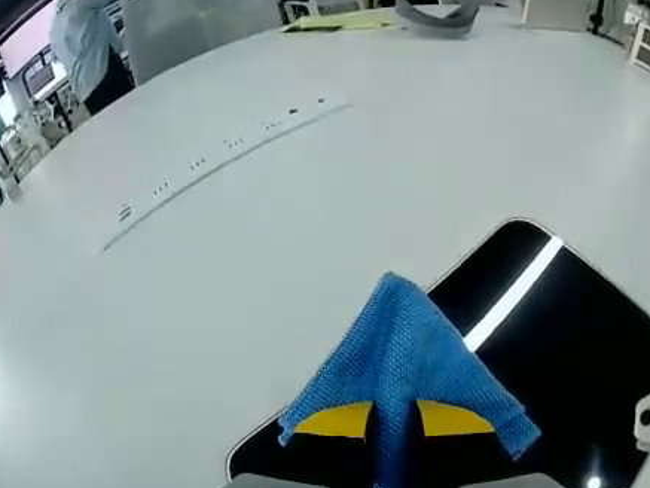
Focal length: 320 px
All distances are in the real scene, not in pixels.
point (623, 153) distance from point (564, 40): 74.4 centimeters
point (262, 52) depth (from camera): 54.3 centimeters
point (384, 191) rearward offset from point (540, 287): 7.4 centimeters
